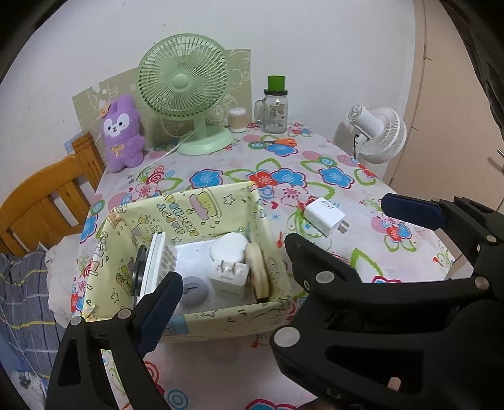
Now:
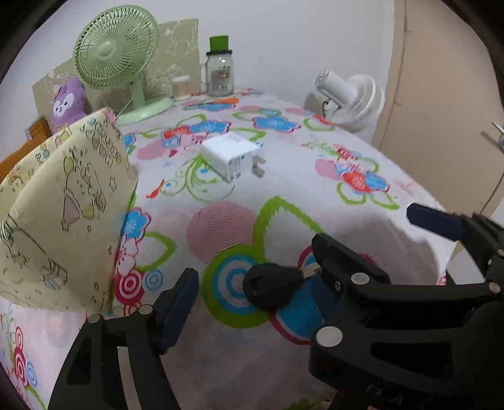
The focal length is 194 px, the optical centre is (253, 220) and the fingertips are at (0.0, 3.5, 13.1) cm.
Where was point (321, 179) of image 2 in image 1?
[375, 233]
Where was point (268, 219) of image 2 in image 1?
[355, 265]
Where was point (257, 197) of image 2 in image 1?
[346, 249]
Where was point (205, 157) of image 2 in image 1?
[308, 216]
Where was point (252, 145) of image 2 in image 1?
[340, 212]
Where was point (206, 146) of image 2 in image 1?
[310, 211]
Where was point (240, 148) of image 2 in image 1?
[335, 215]
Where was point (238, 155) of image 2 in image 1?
[337, 222]
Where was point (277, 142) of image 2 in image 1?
[344, 199]
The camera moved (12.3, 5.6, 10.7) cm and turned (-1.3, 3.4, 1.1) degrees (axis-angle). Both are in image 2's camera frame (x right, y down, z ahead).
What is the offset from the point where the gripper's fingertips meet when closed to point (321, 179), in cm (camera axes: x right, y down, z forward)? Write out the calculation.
Match in image 1: (375, 233)
Lens distortion: too large to triangulate
Depth ~ 19.3 cm
Right of the camera ~ 7.2 cm
Down from the camera ~ -4.3 cm
Offset = (right, down, depth) - fingertips = (7.2, -4.3, 19.3) - (0.0, 3.5, 13.1) = (7.2, -7.8, 6.2) cm
Between the fingers? no
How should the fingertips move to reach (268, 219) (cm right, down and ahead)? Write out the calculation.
Match in image 1: (355, 265)
Lens distortion: too large to triangulate
Depth ~ 15.6 cm
Right of the camera = (x - centre x) * depth / focal length = (268 - 253) * 15.6 / 194 = 1.2 cm
Down from the camera = (y - centre y) * depth / focal length = (219 - 220) * 15.6 / 194 = -0.1 cm
Offset = (right, down, depth) - fingertips = (1.2, -0.1, 15.6) - (0.0, 3.5, 13.1) = (1.2, -3.6, 2.5) cm
Between the fingers? no
